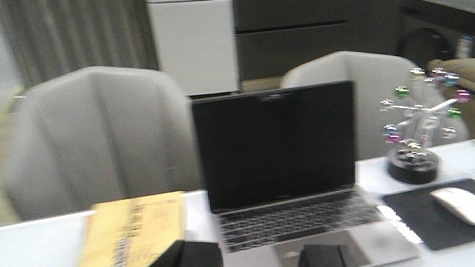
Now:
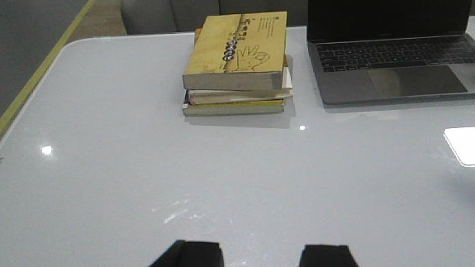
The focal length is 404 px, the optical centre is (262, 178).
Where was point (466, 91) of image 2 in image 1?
[371, 262]
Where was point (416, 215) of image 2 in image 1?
out of view
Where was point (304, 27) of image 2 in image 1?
[205, 192]
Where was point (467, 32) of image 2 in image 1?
[357, 184]
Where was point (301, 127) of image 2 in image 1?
out of view
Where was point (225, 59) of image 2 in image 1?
out of view
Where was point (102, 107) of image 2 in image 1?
out of view
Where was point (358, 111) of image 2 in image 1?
out of view
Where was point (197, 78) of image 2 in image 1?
out of view
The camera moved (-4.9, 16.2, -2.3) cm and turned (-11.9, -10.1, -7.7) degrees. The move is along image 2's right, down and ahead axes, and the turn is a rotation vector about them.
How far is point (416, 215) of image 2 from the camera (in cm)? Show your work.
In image 1: out of view, so can't triangulate
Estimated depth ≈ 45.9 cm
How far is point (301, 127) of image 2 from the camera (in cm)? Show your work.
In image 1: out of view, so can't triangulate
Estimated depth ≈ 59.1 cm
